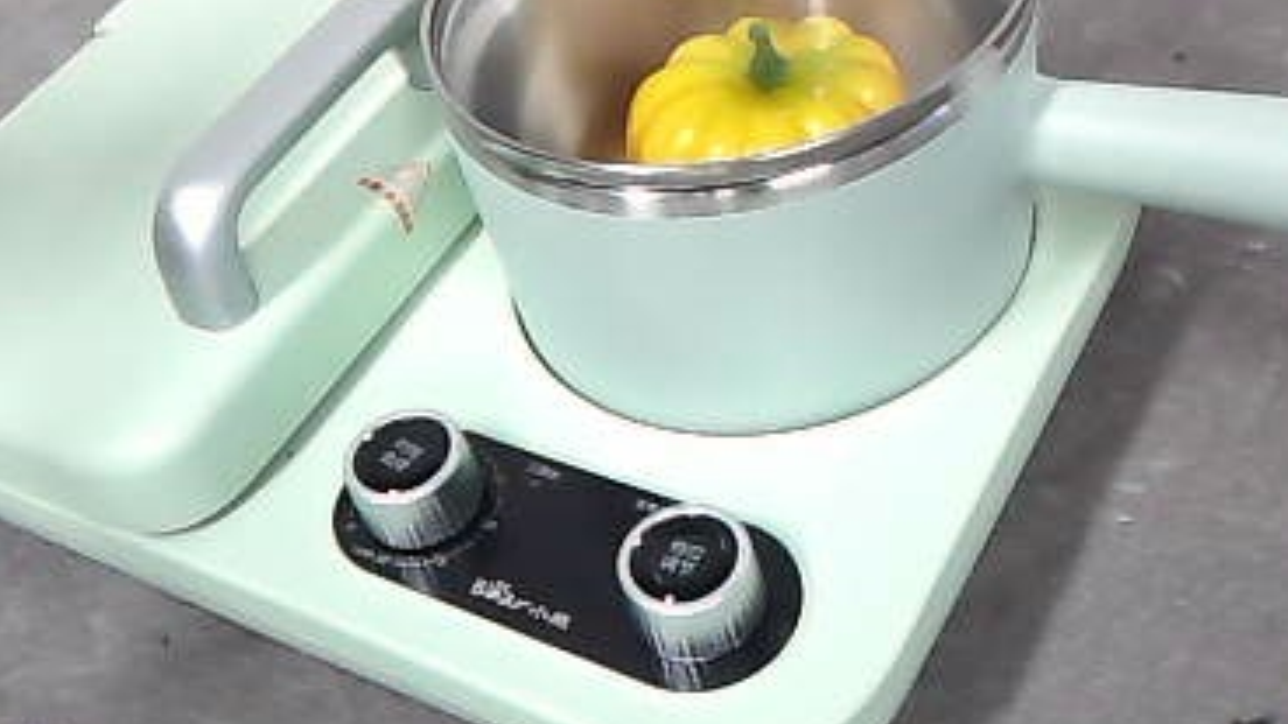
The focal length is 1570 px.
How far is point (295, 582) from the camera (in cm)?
41.8
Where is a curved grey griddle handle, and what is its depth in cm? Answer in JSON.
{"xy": [208, 183], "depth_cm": 43.0}
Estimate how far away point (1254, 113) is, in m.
0.368
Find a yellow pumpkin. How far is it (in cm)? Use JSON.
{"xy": [768, 85], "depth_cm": 43.3}
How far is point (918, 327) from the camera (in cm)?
40.4
